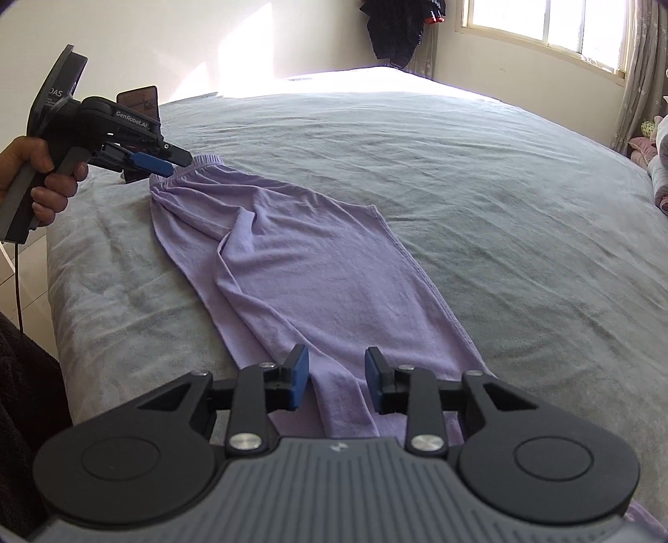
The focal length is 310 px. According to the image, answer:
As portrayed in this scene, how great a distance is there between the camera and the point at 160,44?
1103 millimetres

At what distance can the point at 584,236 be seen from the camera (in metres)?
0.336

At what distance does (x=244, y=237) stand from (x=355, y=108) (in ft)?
2.017

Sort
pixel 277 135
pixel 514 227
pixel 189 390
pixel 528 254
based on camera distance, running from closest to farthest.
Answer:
pixel 189 390 → pixel 528 254 → pixel 514 227 → pixel 277 135

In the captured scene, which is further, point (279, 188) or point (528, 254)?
point (279, 188)

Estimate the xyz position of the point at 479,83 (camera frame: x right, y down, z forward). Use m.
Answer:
(1.179, -1.597, 2.001)

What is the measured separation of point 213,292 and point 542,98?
261.4 centimetres

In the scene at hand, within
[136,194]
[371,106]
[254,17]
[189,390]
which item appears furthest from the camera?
[254,17]

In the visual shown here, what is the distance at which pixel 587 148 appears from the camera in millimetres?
784

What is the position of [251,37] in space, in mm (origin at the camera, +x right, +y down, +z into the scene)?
(-523, -1480, 1451)

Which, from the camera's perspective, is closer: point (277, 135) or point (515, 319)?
point (515, 319)

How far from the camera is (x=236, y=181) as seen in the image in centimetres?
37.4

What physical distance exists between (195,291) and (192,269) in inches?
1.10

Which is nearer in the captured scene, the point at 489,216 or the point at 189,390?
the point at 189,390

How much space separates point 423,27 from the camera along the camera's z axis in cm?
175.9

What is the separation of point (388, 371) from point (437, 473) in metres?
0.052

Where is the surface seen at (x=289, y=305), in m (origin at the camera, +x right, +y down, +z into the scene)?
(-0.035, 0.021, 0.230)

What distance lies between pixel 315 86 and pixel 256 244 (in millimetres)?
1012

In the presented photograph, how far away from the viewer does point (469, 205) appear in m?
0.366

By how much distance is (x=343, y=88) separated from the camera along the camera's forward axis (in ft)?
3.286

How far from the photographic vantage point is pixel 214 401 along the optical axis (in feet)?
0.267

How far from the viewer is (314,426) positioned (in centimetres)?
15.0

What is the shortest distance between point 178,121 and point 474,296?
850 millimetres
